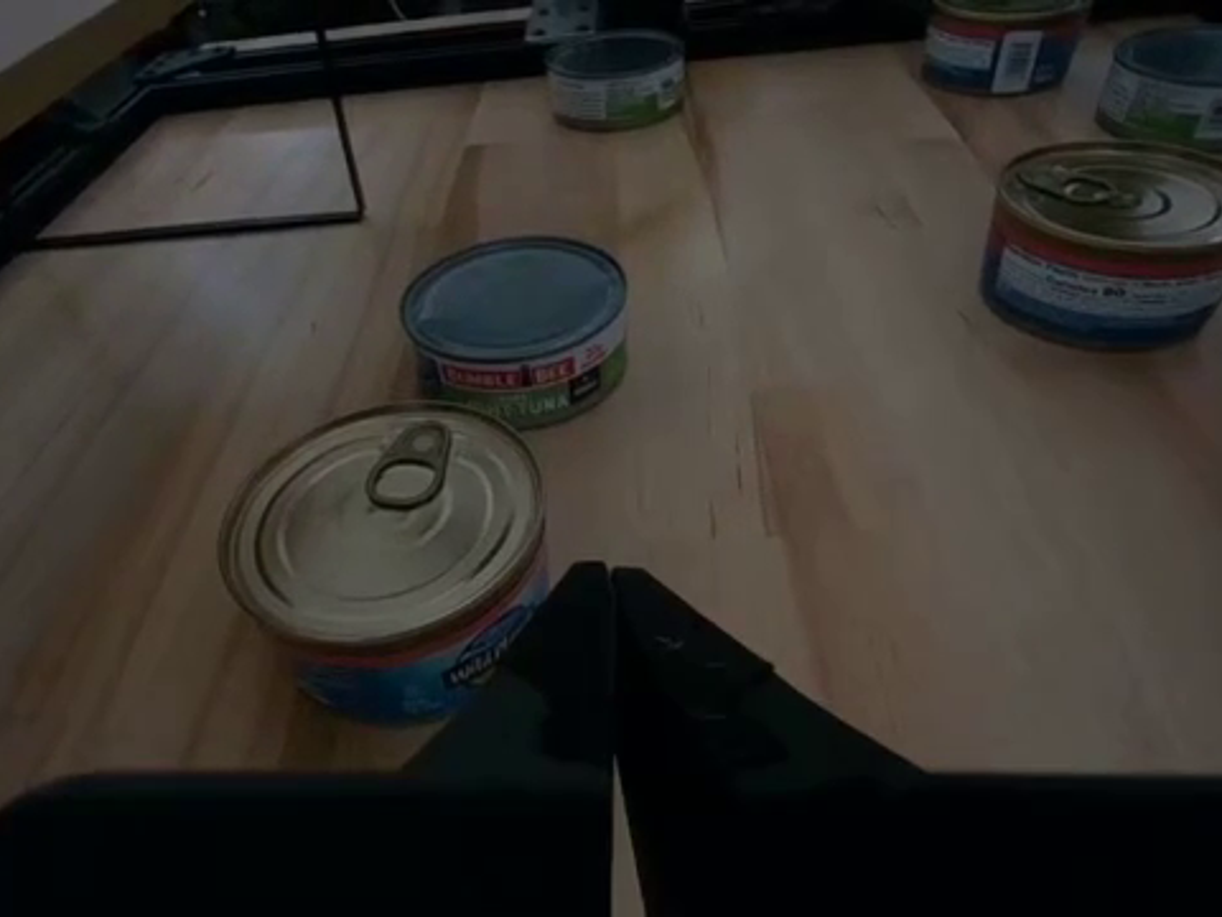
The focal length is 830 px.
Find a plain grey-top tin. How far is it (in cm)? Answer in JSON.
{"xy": [612, 67], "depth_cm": 49.1}
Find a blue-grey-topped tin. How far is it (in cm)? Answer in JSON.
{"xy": [1207, 90], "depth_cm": 38.0}
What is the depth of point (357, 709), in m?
0.21
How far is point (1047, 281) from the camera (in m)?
0.29
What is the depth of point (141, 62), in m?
0.63
